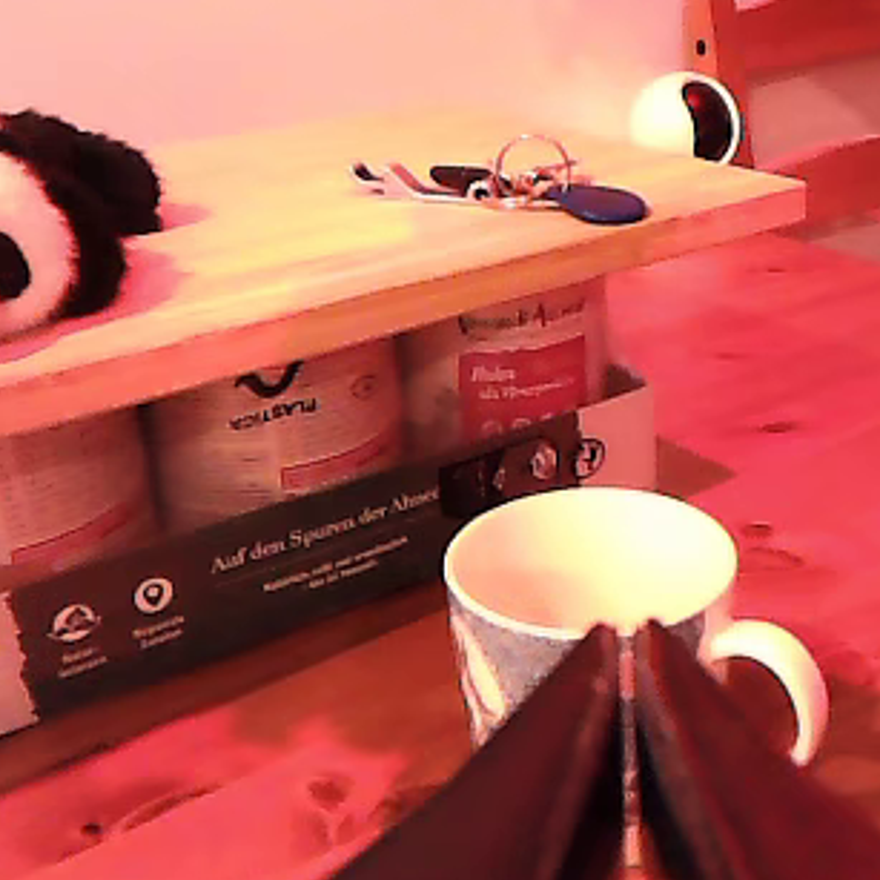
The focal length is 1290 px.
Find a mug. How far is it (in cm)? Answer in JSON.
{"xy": [557, 563], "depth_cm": 40.6}
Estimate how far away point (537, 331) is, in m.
0.522
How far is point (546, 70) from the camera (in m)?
0.953
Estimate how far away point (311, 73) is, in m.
0.830
